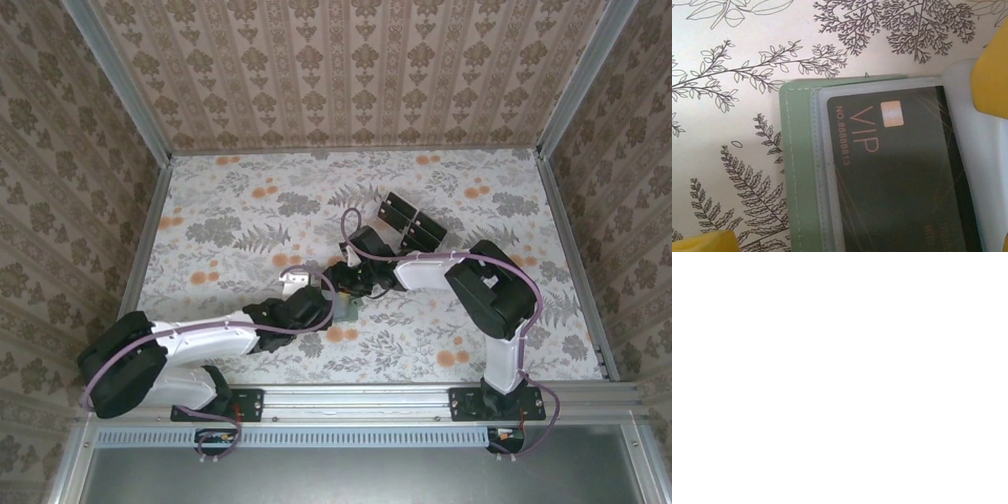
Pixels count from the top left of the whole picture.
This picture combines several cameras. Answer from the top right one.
How far would the fingers have to move in a straight line to touch the VIP card located at (x=904, y=203)? [m]
0.026 m
is the open card holder located at (x=796, y=203) on the gripper's right side
True or false?
False
How far ahead of the fingertips, along the gripper's axis, is the open card holder located at (x=796, y=203)? [m]
0.023 m
